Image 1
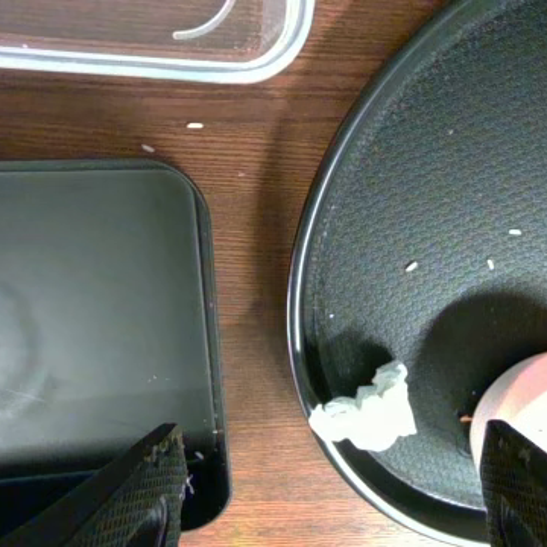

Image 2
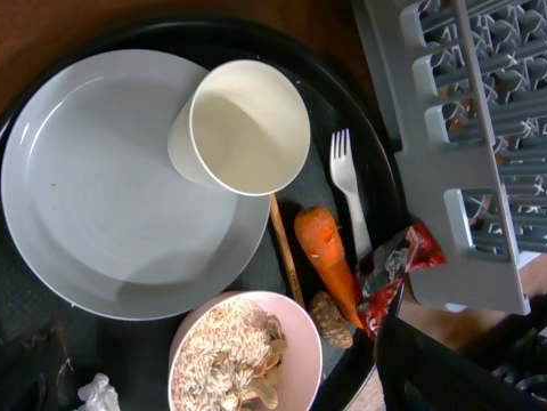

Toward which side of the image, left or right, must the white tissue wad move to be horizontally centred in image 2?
Right.
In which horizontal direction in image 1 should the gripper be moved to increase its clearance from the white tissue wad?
Left.
